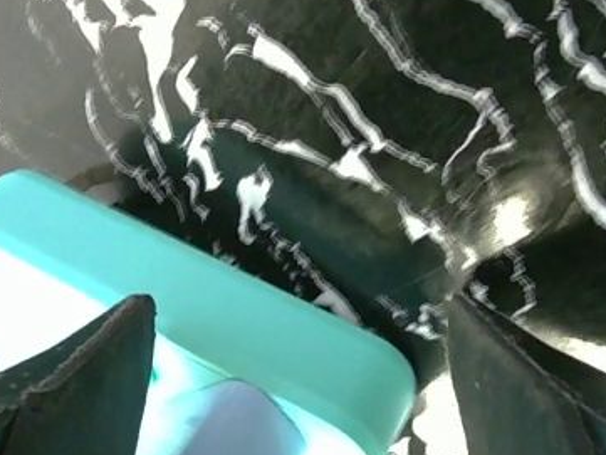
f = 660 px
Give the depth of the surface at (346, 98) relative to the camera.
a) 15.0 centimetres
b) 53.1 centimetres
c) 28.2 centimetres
a) 15.0 centimetres
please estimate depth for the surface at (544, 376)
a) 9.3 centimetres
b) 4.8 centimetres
a) 9.3 centimetres
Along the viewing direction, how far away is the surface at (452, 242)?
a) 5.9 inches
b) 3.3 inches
a) 5.9 inches
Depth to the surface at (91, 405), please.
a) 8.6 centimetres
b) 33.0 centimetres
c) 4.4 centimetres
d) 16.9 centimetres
a) 8.6 centimetres
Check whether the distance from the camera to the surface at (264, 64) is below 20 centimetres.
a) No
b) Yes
b) Yes
